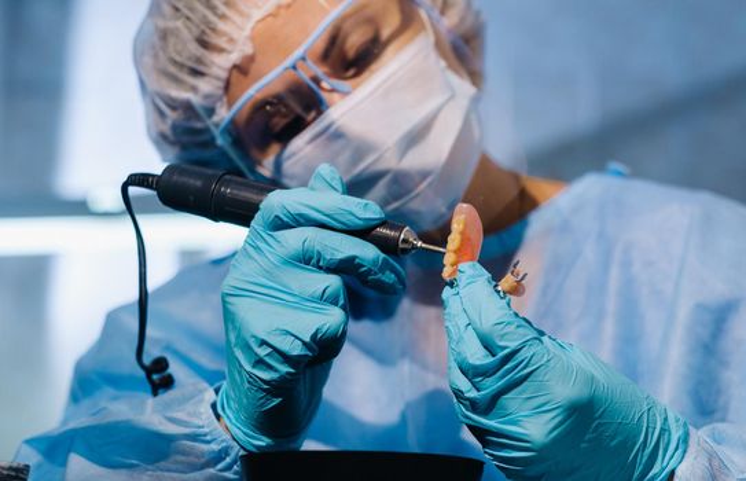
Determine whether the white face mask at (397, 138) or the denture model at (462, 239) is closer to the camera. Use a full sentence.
Measured from the camera, the closer of the white face mask at (397, 138) and the denture model at (462, 239) is the denture model.

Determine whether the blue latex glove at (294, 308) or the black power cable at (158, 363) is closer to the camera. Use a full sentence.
Measured from the camera, the closer of the blue latex glove at (294, 308) and the black power cable at (158, 363) is the blue latex glove.

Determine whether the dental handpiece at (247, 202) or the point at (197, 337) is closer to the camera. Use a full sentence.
Measured from the camera, the closer of the dental handpiece at (247, 202) and the point at (197, 337) is the dental handpiece at (247, 202).

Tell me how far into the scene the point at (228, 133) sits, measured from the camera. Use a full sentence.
In this image, the depth of the point at (228, 133) is roughly 86.9 cm.

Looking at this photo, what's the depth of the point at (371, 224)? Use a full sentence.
The point at (371, 224) appears at a camera distance of 72.0 cm.

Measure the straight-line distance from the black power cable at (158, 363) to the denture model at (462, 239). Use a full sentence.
The distance from the black power cable at (158, 363) to the denture model at (462, 239) is 25.3 cm.

